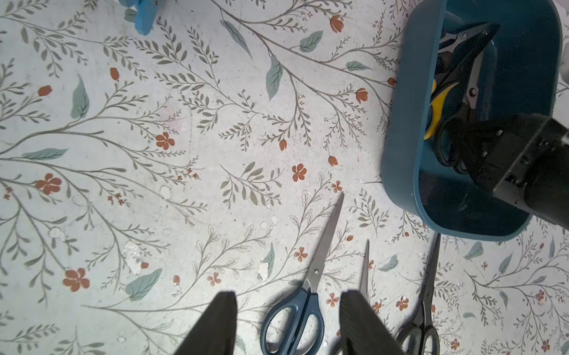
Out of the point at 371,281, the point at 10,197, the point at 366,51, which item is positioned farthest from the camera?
the point at 371,281

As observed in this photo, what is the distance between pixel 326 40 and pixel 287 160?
117 millimetres

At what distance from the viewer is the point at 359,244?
27.6 cm

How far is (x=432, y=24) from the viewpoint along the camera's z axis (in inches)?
8.42

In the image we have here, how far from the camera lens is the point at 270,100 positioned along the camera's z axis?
239 mm

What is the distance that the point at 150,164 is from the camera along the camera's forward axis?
0.732 feet

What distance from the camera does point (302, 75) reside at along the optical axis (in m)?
0.24

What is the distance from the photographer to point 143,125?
0.22 metres

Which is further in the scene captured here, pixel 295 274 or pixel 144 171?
pixel 295 274

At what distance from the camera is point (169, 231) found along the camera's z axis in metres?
0.23

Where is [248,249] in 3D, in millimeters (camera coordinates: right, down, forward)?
(-32, 62, 250)

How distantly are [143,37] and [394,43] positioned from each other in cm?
23.6

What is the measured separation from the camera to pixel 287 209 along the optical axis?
254 millimetres

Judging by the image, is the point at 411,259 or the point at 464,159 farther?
the point at 411,259

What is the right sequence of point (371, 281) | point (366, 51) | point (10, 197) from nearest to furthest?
point (10, 197) < point (366, 51) < point (371, 281)

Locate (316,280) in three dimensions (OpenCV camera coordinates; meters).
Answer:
(0.032, 0.094, 0.263)

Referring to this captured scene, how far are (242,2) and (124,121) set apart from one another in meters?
0.14

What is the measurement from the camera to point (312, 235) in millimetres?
262

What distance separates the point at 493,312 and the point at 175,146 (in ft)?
1.37

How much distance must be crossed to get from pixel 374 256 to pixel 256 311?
13.1 centimetres

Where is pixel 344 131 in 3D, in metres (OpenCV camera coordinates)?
(0.061, -0.045, 0.258)

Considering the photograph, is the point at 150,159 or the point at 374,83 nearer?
the point at 150,159

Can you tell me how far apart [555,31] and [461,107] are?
11.4 cm
